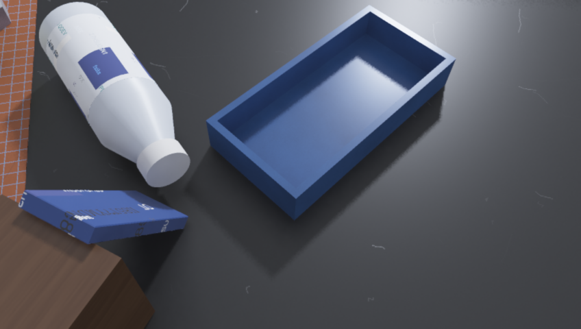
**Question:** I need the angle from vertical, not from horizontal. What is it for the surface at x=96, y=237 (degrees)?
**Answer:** 0

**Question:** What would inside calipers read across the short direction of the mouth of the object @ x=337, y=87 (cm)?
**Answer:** 7.3

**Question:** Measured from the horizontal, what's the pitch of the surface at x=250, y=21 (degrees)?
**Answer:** 0

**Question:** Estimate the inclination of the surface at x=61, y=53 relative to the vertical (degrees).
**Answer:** 44

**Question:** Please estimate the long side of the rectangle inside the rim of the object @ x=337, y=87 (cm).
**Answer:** 16.0

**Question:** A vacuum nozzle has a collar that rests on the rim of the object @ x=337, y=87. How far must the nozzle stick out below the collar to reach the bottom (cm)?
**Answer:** 2.3

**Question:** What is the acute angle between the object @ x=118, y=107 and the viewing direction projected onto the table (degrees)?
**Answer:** 38

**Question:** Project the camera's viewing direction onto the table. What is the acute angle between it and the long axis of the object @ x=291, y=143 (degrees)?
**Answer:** 42

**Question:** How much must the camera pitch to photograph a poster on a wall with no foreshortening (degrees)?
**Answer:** 56

